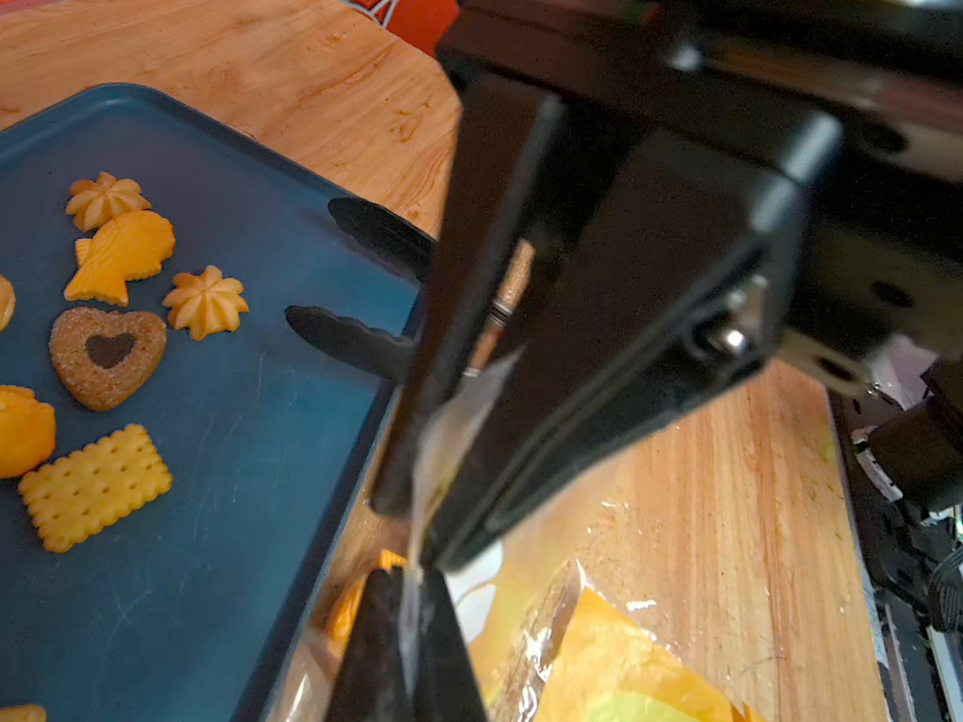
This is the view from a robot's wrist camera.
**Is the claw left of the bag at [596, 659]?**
yes

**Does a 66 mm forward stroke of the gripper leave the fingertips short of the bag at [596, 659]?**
yes

